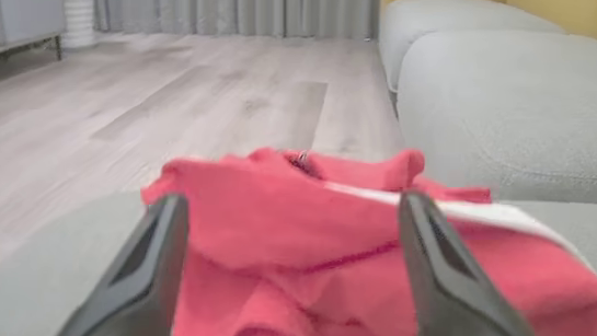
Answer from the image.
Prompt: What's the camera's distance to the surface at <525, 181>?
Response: 0.65 m

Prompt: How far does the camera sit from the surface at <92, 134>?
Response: 1.77 m

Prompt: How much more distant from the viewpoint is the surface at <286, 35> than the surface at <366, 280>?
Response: 3.52 m

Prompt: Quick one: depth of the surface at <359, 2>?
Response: 3.61 m

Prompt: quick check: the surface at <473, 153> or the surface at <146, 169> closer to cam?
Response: The surface at <473, 153>

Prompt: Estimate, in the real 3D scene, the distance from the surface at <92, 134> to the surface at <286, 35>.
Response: 2.21 m

